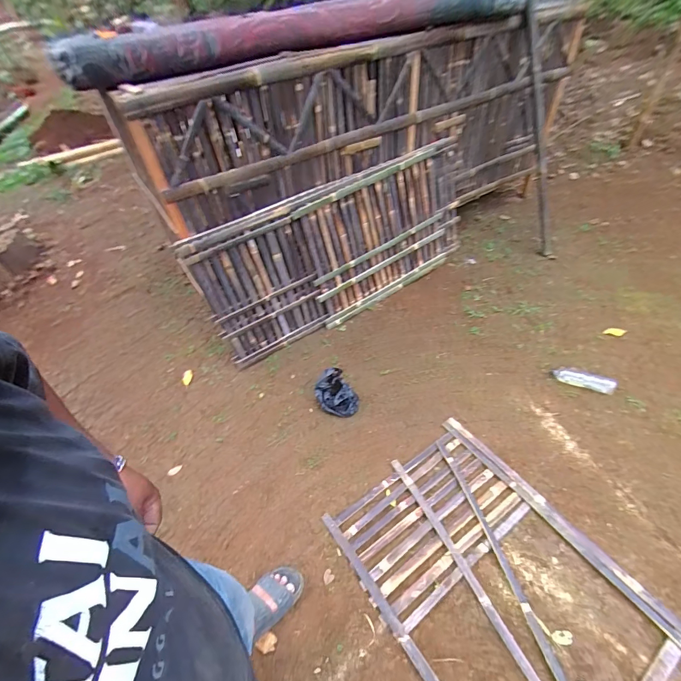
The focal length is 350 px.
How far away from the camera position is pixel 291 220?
5.306 ft

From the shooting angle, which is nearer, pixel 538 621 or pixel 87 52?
pixel 538 621

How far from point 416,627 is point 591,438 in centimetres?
97.2

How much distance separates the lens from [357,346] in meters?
1.80

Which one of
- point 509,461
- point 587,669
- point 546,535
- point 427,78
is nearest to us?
point 587,669

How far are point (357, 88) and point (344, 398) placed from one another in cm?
135.2

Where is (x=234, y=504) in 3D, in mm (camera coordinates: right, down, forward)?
(-400, 618, 1316)

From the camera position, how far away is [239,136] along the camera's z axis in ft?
4.76

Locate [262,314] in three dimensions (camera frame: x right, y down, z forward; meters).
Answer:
(-0.385, -0.128, 1.730)

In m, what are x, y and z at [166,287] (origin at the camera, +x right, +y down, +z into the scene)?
(-1.211, -0.371, 2.434)

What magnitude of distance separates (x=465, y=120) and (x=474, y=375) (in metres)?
1.44

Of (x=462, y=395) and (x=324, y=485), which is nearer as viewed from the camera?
(x=324, y=485)

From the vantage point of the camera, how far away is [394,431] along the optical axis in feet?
4.80

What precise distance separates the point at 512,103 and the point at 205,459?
253.4cm

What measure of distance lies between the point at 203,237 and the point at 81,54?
884 millimetres

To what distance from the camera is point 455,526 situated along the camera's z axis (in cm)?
118.3

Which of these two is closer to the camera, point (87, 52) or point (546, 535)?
point (546, 535)

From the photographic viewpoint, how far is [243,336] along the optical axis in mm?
1745

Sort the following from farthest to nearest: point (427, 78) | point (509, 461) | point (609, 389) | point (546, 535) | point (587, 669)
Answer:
point (427, 78), point (609, 389), point (509, 461), point (546, 535), point (587, 669)

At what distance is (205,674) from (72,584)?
0.443 ft

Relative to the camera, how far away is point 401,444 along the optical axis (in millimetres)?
1417

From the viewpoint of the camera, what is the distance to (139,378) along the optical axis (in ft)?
6.00

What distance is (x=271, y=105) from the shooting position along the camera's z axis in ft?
5.20
